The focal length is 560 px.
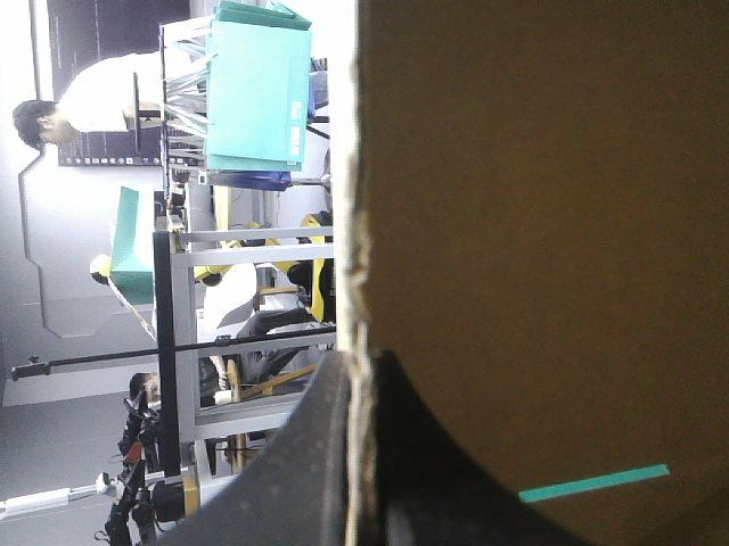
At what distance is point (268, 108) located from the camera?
9.692 ft

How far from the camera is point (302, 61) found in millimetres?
2888

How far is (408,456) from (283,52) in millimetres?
2964

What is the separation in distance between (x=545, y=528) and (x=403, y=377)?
0.044 meters

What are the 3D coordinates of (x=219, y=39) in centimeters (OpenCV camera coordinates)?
(-68.6, -100.6, 276.5)

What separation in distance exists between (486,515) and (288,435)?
32 millimetres

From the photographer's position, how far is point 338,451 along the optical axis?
0.261 feet

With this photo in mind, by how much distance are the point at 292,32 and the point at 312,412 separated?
294.7 cm

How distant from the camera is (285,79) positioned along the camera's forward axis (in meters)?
2.904

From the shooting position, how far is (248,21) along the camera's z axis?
9.061 ft

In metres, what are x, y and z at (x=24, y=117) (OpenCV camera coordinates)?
(-2.437, -0.927, 4.138)

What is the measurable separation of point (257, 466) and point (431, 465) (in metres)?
0.023

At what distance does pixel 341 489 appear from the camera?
7.1cm

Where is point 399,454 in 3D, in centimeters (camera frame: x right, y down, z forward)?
(0.5, 2.9, 7.9)

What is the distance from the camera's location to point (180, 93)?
298.8 cm

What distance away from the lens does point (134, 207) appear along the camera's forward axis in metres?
3.331

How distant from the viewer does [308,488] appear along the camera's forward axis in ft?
0.228
